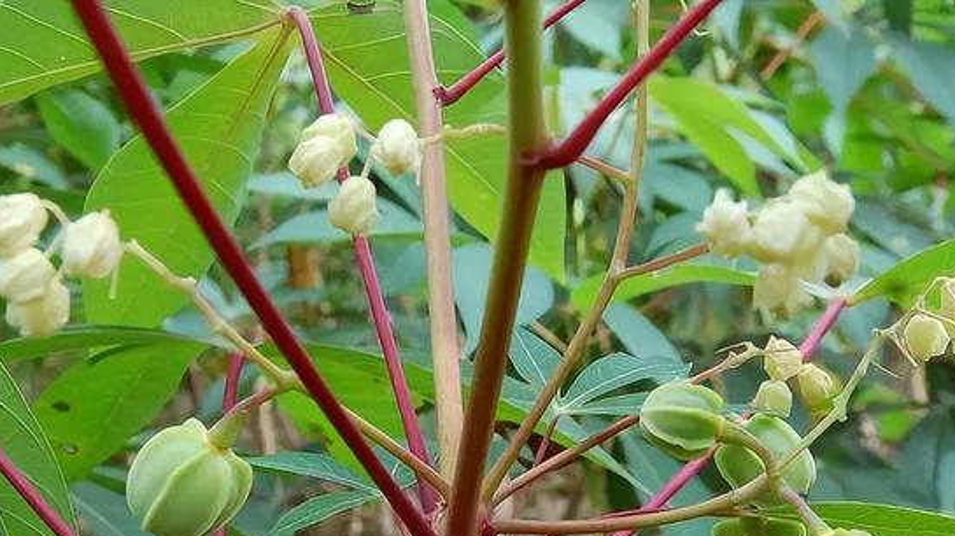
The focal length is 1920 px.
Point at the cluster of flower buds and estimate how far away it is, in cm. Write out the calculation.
Location: (787, 239)
Endpoints: (707, 240), (852, 239)
Apparent size = √((852 − 707)² + (240 − 239)²) = 145 px
Actual size ≈ 1.7 cm
Depth = focal length × actual size ÷ apparent size = 1920 × 1.7 ÷ 145 = 22.5 cm
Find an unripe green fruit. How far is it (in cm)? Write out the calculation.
Location: (186, 484)
Endpoints: (130, 508), (244, 461)
Apparent size = √((244 − 130)² + (508 − 461)²) = 123 px
Actual size ≈ 1.6 cm
Depth = focal length × actual size ÷ apparent size = 1920 × 1.6 ÷ 123 = 25.0 cm
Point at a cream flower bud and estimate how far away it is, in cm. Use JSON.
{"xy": [824, 202], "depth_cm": 22.3}
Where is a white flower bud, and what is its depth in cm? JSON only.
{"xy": [20, 275], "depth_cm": 22.6}
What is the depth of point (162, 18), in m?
0.32
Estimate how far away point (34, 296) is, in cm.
22.7
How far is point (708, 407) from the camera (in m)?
0.25
